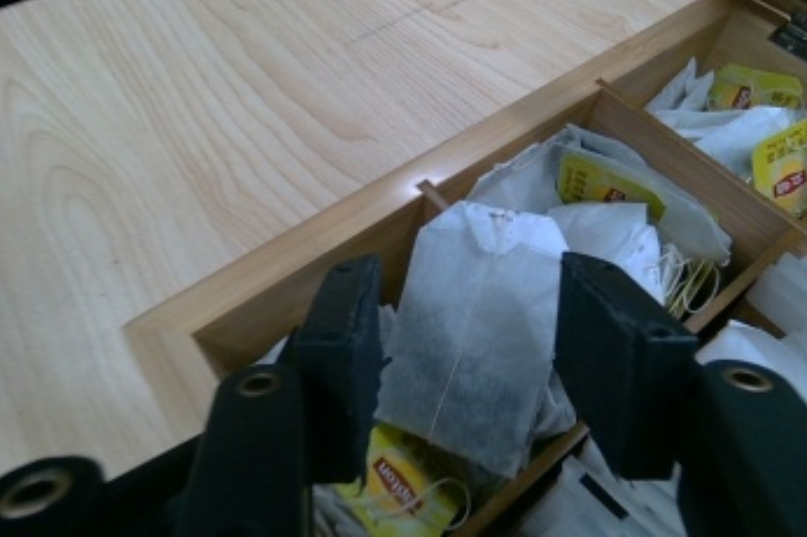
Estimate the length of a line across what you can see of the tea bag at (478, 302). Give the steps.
Physical span ≈ 5.4 cm
Endpoints: (448, 448), (498, 208)
Span in pixels = √((498 − 448)² + (448 − 208)²) = 245 px
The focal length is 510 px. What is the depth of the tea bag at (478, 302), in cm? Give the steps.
Depth = focal length × physical span / span in pixels = 510 × 5.4 / 245 = 11.2 cm
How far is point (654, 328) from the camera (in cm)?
6.8
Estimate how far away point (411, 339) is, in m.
0.115
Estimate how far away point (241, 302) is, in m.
0.117
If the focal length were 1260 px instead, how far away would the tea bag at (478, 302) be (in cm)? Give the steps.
Depth = focal length × physical span / span in pixels = 1260 × 5.4 / 245 = 27.8 cm
